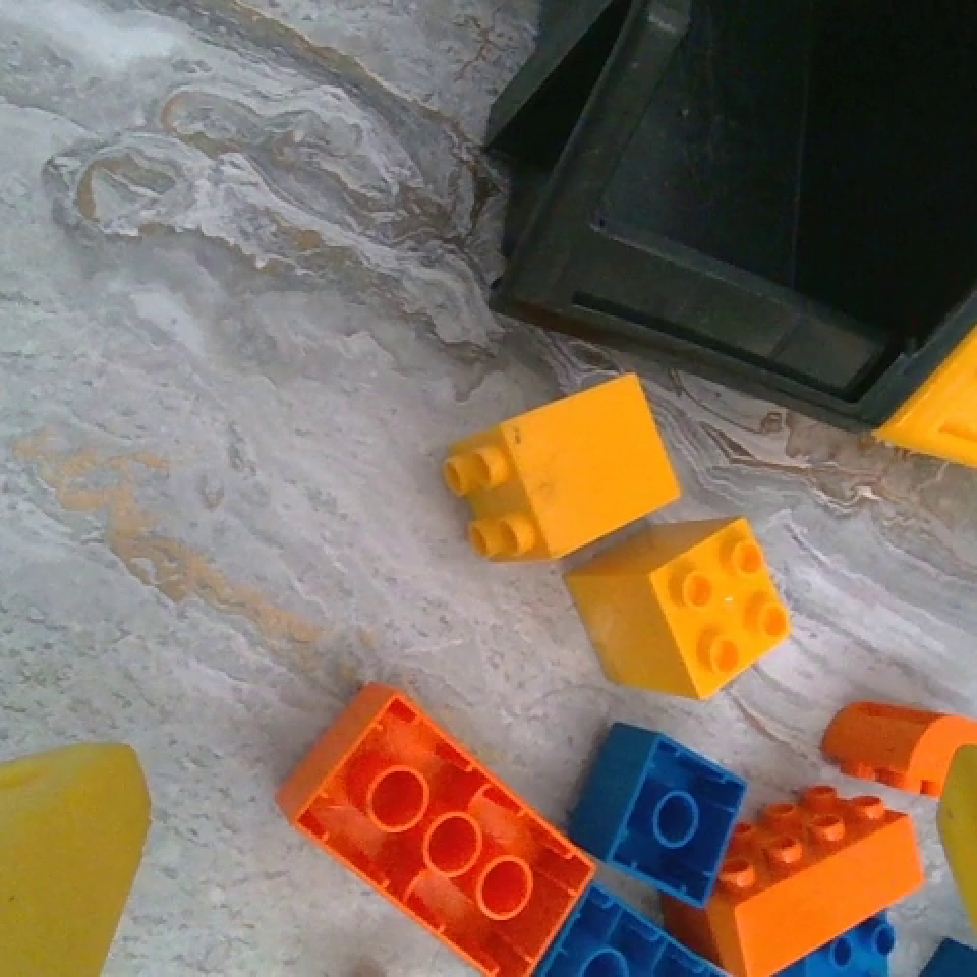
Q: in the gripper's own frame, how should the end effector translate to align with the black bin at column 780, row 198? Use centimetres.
I'd say 7.7 cm to the right and 4.6 cm up.

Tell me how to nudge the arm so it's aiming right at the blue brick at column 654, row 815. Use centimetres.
I'd say 2.7 cm to the right and 8.0 cm down.

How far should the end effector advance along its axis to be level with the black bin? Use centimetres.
Close to 20.4 cm.

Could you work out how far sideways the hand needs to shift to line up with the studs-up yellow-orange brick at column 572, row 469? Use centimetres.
Probably 0.7 cm to the right.

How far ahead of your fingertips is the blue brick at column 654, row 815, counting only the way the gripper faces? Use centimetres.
It's 6.9 cm.

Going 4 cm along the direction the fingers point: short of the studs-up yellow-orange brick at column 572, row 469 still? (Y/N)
Y

